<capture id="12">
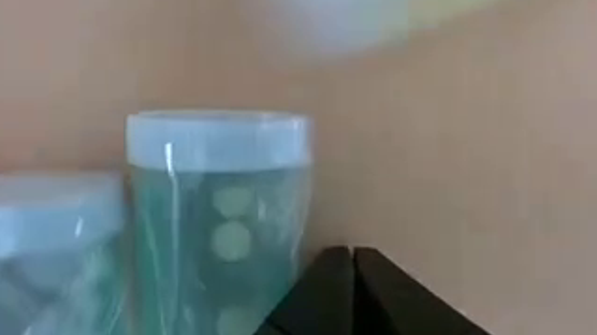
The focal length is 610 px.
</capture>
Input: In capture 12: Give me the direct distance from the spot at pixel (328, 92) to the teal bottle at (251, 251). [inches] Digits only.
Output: 1.2
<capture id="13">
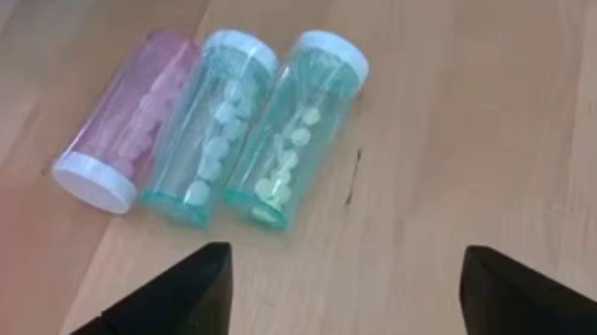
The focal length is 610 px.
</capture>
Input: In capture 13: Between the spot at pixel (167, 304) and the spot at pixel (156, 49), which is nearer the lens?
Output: spot at pixel (167, 304)
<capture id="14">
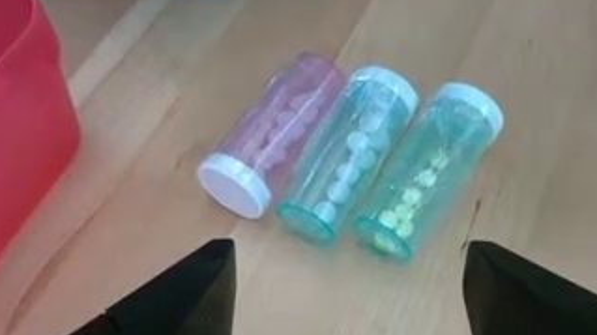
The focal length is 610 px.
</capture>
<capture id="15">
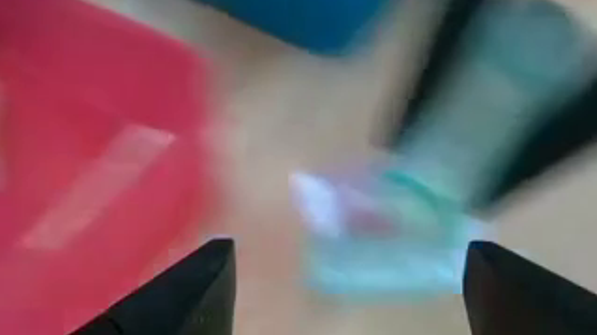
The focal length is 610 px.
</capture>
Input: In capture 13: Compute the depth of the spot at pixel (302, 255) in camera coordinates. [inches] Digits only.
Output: 7.6
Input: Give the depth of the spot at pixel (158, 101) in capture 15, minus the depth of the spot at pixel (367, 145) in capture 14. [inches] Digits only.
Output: 1.7
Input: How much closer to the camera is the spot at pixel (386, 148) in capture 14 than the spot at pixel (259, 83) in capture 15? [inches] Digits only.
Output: 3.3
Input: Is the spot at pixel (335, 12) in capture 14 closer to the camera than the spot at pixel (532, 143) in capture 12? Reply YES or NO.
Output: NO.
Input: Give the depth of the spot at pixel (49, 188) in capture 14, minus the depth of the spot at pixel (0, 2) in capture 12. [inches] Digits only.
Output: 4.8
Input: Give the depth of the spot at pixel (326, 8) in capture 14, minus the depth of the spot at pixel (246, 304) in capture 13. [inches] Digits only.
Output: 3.2
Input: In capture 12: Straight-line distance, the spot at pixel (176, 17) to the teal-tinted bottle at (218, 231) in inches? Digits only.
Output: 1.5
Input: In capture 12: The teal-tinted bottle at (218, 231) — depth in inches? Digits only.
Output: 4.1
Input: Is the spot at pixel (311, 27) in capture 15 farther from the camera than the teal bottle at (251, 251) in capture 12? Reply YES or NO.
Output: YES.
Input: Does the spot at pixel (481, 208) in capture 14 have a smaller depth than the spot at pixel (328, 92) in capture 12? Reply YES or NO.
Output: NO.
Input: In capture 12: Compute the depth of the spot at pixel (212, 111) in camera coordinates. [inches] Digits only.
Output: 4.2
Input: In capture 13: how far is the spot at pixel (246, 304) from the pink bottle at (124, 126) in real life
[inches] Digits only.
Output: 2.7
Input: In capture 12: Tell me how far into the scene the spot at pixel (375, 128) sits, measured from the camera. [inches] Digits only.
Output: 4.3
